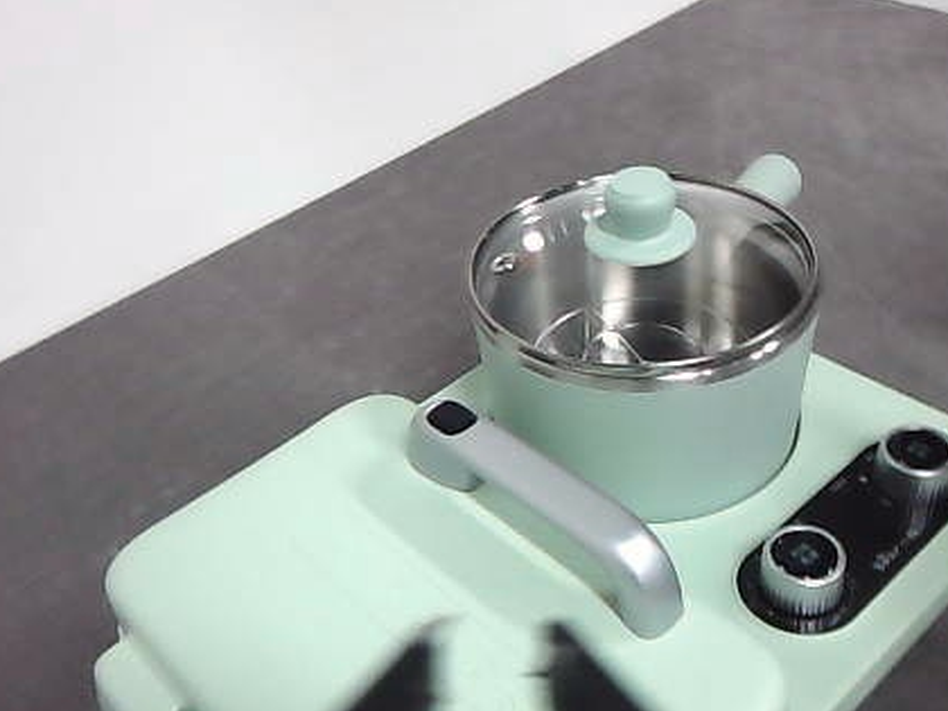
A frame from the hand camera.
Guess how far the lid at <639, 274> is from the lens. The lid at <639, 274> sits about 0.459 metres away.
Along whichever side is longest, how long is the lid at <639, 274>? Somewhere around 0.152 metres.
